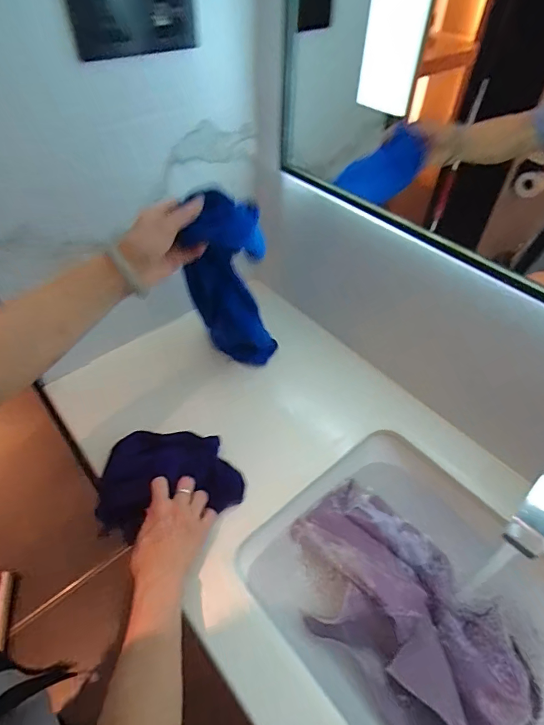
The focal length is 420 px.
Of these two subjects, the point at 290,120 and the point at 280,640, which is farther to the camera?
the point at 290,120

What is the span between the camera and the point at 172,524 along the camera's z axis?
1.759 feet

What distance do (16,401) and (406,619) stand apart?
148.0 cm

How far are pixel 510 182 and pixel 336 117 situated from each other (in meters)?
1.19

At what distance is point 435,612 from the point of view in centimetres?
58.0

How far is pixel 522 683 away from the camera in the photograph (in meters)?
0.53

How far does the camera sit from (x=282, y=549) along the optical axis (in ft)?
2.07

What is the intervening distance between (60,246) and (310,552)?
61.6 cm

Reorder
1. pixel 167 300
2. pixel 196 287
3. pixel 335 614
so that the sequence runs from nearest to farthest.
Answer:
pixel 335 614, pixel 196 287, pixel 167 300

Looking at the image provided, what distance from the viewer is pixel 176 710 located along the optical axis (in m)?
0.34

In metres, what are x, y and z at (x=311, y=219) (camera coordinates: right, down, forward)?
(0.077, -0.283, 0.828)

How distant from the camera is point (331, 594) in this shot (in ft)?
1.95

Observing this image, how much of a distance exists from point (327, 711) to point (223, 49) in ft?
3.08

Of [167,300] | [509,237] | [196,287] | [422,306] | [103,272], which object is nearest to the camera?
[103,272]

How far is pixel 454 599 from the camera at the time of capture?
1.953 feet

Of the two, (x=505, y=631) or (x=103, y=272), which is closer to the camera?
(x=103, y=272)

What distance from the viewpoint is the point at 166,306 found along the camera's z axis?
0.80 metres

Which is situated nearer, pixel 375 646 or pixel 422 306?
pixel 375 646

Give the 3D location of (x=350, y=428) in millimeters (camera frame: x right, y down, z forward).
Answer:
(189, 159, 1006)

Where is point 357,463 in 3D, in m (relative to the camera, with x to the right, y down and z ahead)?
(0.146, 0.173, 0.716)

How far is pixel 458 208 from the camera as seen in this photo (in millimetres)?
1787

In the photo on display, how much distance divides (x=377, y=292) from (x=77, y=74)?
63.6 cm

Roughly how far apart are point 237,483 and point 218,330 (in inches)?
10.96
